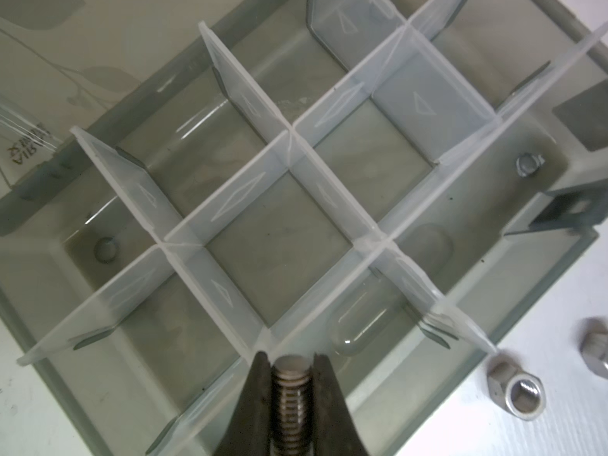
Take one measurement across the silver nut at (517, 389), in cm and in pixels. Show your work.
Real span ≈ 2.3 cm
Edge pixels: (506, 410), (526, 373)
Apparent span = √((526 − 506)² + (410 − 373)²) = 42 px
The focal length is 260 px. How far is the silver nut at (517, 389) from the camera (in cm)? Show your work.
Distance = focal length × real span ÷ apparent span = 260 × 2.3 ÷ 42 = 14.2 cm
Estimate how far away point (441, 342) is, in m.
0.132
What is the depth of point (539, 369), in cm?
15.8
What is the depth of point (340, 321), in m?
0.158
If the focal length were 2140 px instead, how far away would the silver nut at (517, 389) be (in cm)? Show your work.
Distance = focal length × real span ÷ apparent span = 2140 × 2.3 ÷ 42 = 117.2 cm
